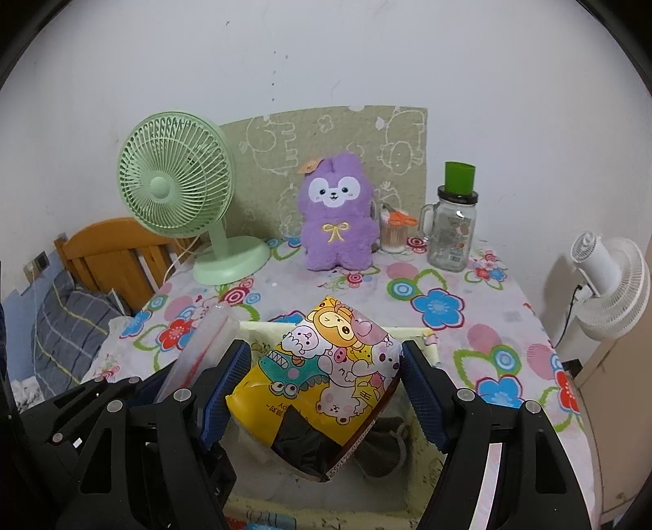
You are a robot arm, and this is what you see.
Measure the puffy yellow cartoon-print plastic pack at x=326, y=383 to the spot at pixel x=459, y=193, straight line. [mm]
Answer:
370 mm
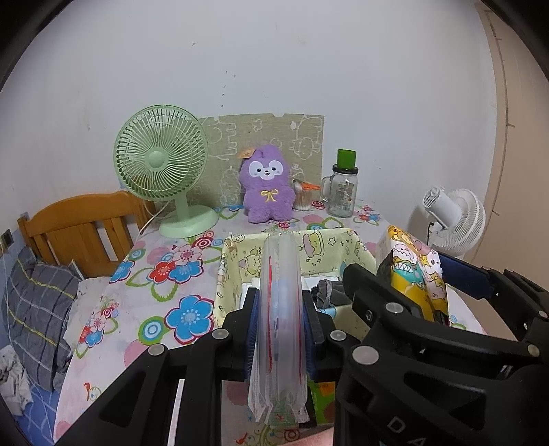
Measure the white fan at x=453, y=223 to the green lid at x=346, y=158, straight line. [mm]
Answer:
513 mm
